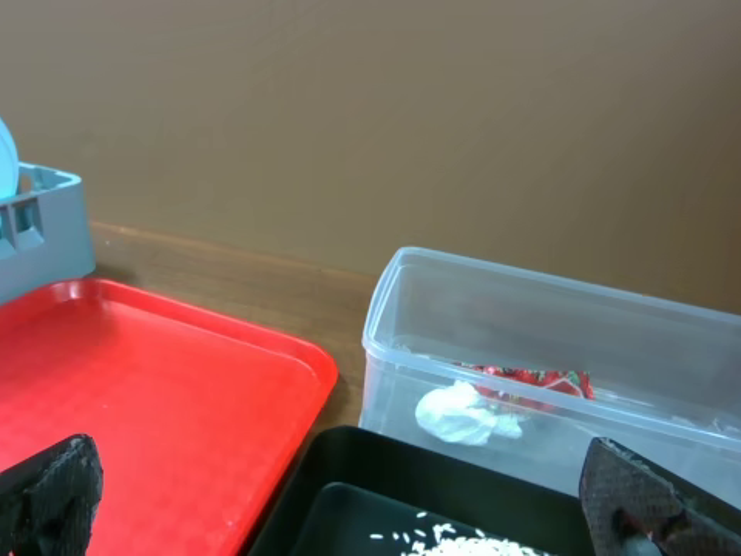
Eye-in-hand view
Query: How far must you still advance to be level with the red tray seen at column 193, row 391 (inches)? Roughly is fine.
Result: approximately 10 in
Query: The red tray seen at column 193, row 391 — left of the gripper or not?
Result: yes
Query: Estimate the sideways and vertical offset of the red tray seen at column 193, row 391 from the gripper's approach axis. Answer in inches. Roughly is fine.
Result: left by 5 in, then down by 7 in
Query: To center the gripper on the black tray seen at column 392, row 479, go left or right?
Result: right
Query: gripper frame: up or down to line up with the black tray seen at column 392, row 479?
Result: down
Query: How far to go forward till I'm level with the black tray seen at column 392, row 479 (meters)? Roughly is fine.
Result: approximately 0.17 m
